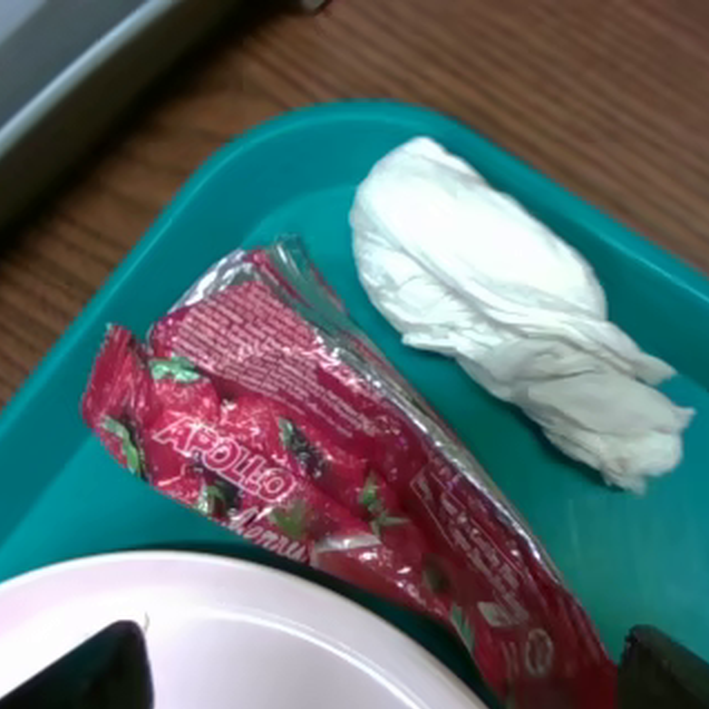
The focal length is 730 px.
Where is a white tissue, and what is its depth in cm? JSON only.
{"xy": [482, 286], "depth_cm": 14.6}
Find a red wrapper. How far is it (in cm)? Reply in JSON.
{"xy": [248, 409], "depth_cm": 16.3}
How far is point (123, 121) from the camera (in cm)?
20.1
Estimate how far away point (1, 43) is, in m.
0.145
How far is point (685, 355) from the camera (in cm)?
16.4
